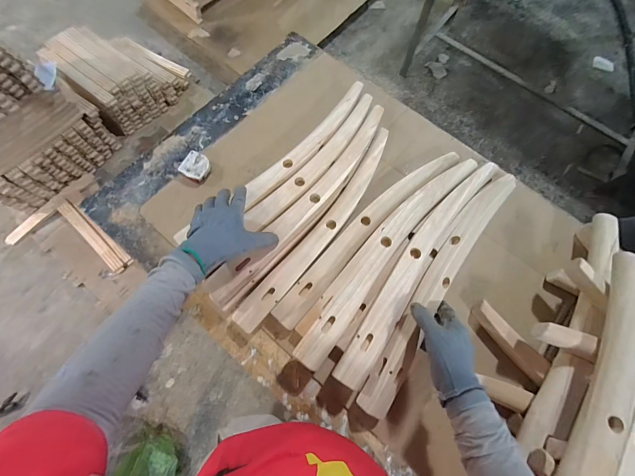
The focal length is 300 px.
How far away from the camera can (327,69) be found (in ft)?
2.192

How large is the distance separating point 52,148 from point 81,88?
0.294 metres

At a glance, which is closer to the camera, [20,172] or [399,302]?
[399,302]

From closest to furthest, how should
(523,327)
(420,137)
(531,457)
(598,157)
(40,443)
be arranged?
(40,443) < (531,457) < (523,327) < (420,137) < (598,157)

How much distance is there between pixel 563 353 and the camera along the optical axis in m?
0.451

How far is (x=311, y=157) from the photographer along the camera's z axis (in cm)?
53.5

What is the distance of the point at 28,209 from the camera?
48.62 inches

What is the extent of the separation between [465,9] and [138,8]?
202.1 centimetres

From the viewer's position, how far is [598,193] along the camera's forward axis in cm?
145.9

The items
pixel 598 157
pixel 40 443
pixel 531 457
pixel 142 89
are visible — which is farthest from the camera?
pixel 598 157

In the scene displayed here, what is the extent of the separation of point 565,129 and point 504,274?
1707mm

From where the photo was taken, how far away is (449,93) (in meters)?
1.739

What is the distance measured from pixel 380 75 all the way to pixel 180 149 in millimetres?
1557

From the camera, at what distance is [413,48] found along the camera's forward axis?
1.562 metres

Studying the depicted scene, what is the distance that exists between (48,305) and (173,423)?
76.9 cm

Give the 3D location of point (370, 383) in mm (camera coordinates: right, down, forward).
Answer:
(79, 216, 446)

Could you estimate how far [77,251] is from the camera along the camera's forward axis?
1243 mm

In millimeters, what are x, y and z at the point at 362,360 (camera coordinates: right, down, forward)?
(64, 174, 427)

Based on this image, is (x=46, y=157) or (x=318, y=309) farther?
(x=46, y=157)

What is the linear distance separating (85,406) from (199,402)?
1.056 m

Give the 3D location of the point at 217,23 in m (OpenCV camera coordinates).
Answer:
(-0.583, -1.247, 1.744)

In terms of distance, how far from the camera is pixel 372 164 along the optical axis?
56.8cm
